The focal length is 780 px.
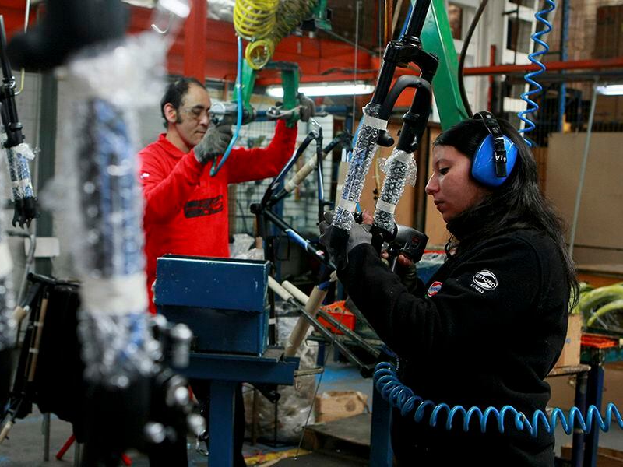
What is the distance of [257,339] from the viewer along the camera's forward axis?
7.75ft

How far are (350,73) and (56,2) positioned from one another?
6.30m

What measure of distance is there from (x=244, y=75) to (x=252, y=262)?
3.49 feet

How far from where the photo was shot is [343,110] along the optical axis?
5808mm

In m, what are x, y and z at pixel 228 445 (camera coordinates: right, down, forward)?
(-0.26, 0.67, 2.44)

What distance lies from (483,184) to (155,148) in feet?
5.06

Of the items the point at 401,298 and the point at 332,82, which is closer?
the point at 401,298

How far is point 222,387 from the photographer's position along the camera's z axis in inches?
96.5

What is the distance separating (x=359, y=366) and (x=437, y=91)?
121 centimetres

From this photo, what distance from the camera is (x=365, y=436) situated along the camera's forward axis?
382 centimetres

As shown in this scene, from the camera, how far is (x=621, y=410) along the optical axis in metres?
4.87

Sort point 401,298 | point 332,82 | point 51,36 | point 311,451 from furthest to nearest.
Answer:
1. point 332,82
2. point 311,451
3. point 401,298
4. point 51,36

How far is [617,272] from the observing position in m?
5.54

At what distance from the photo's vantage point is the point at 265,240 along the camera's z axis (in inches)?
169

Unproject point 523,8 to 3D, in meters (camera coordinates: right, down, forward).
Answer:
(2.27, -2.41, 8.32)

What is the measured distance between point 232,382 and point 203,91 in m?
1.17

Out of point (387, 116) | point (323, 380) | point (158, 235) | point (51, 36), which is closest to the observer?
point (51, 36)

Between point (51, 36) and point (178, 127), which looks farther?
point (178, 127)

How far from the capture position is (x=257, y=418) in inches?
166

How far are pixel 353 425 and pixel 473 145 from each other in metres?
2.50

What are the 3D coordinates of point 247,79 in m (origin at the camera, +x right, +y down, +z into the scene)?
(-0.25, -0.61, 3.08)

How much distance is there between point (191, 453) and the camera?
406cm
